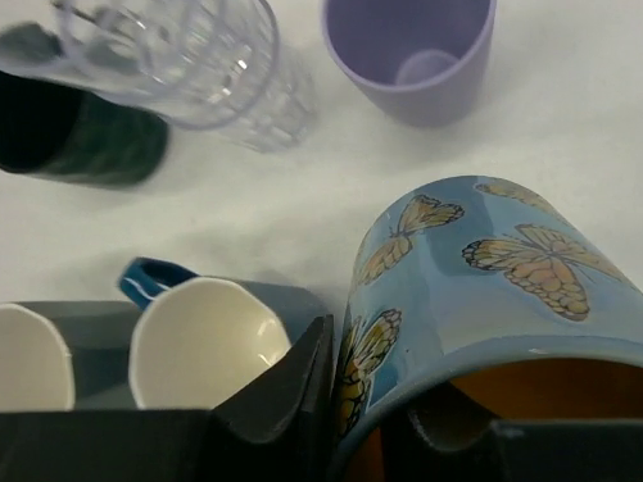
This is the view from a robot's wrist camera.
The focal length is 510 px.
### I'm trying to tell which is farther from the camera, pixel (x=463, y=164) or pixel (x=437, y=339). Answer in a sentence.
In terms of distance to the camera, between pixel (x=463, y=164) and pixel (x=437, y=339) the larger belongs to pixel (x=463, y=164).

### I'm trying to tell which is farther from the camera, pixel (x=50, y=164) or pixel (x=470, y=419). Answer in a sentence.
In terms of distance to the camera, between pixel (x=50, y=164) and pixel (x=470, y=419) the larger belongs to pixel (x=50, y=164).

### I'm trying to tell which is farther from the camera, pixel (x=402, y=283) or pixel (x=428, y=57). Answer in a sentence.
In terms of distance to the camera, between pixel (x=402, y=283) and pixel (x=428, y=57) the larger belongs to pixel (x=428, y=57).

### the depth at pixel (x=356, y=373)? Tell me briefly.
From the lens, pixel (x=356, y=373) is about 96 millimetres away.

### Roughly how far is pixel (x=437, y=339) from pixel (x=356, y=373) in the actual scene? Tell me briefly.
Pixel (x=437, y=339) and pixel (x=356, y=373) sit about 19 millimetres from each other.

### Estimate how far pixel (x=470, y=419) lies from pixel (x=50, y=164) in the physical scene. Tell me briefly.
The distance from pixel (x=50, y=164) to pixel (x=470, y=419) is 301 millimetres.

